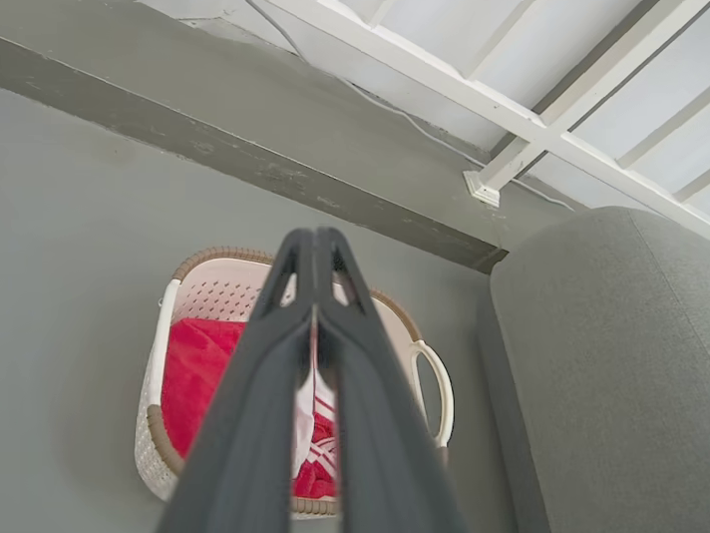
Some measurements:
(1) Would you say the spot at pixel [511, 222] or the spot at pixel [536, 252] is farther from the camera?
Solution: The spot at pixel [511, 222]
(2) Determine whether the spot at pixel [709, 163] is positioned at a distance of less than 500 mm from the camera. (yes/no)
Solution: No
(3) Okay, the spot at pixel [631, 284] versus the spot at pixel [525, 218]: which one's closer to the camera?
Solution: The spot at pixel [631, 284]
